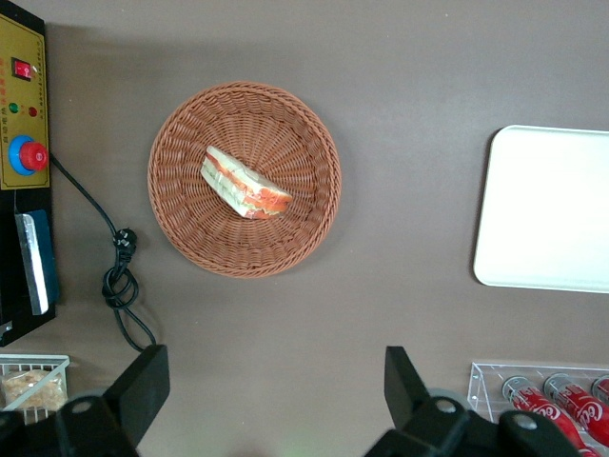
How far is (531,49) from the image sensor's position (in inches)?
22.52

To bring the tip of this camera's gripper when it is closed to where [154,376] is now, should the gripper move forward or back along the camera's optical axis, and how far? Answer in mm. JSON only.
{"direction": "back", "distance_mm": 29}

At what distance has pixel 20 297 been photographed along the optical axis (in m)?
0.548

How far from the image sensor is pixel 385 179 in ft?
1.993

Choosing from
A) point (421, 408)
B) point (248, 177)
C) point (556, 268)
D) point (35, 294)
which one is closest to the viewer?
point (421, 408)

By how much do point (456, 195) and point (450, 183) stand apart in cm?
2.3

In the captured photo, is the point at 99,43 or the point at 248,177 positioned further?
the point at 99,43

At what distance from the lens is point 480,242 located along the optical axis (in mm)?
620

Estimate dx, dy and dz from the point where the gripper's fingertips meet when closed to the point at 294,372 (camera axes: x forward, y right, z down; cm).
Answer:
(50.4, -1.1, 20.0)

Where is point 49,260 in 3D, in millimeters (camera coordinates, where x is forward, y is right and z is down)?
(585, -412, 43)

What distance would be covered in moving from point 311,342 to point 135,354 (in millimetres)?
320

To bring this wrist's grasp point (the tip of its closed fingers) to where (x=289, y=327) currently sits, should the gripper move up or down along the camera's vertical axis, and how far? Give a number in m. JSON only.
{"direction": "down", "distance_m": 0.113}

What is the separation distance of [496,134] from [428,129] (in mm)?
110

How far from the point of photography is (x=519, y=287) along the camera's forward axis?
0.632 metres

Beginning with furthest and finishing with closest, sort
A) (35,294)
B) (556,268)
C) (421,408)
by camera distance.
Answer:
1. (556,268)
2. (35,294)
3. (421,408)

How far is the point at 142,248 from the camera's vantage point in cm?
63.1

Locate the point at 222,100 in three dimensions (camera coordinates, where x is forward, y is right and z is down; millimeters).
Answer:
(547, -126, -198)

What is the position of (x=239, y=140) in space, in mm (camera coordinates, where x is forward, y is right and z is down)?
(585, -108, -148)

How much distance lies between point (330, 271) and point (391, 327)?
14.9 centimetres

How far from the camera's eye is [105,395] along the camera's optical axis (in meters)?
0.113

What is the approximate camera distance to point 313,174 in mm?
589

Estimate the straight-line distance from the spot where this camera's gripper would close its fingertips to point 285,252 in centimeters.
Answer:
43.0

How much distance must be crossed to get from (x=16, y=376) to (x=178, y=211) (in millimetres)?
428

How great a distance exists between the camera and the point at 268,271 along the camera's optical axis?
23.12 inches

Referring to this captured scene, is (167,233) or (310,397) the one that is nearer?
(167,233)

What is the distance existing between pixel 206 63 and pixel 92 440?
596 mm

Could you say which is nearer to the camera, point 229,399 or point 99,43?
point 99,43
